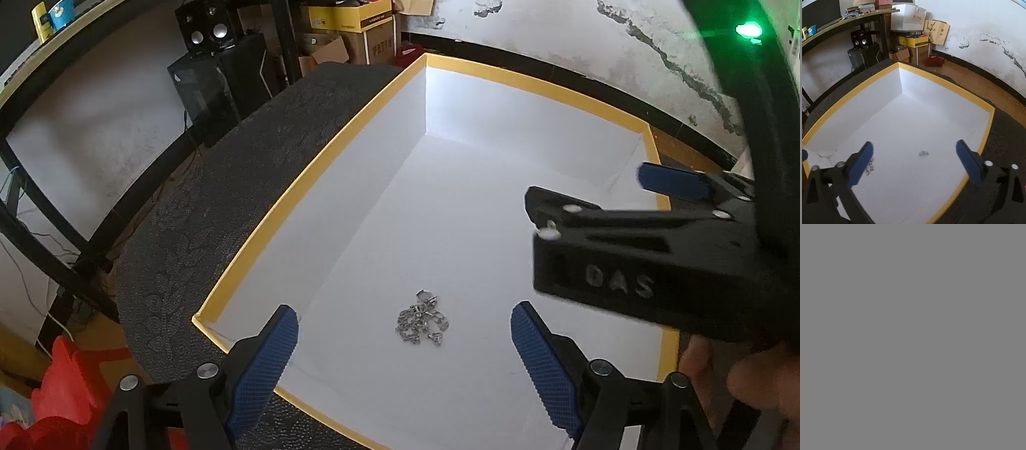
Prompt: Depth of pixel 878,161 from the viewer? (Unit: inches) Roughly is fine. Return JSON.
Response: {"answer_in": 8}

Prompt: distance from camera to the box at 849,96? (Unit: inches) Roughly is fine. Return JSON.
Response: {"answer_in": 7}

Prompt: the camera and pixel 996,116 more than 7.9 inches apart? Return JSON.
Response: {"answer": true}

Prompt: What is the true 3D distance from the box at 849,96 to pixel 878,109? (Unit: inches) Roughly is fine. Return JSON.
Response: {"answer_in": 4}

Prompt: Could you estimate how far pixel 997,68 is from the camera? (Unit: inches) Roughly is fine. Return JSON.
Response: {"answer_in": 37}

